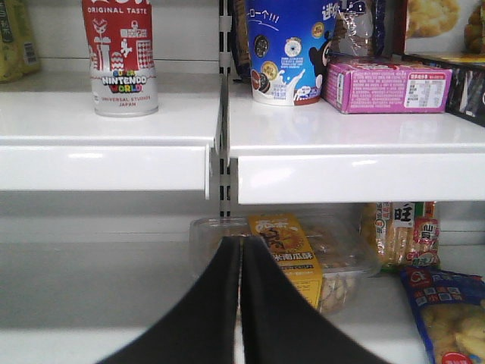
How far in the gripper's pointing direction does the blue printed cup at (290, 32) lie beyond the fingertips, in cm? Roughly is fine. 24
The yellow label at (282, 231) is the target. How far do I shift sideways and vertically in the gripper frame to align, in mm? 60 to the right; 201 down
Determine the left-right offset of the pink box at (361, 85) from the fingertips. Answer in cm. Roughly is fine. 10 to the right
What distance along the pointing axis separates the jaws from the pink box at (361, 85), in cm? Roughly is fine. 21
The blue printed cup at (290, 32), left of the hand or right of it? right
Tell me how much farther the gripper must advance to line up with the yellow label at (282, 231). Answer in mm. 362
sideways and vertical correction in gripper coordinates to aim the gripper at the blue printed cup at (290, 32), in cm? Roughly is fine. 4 to the right; 7 up
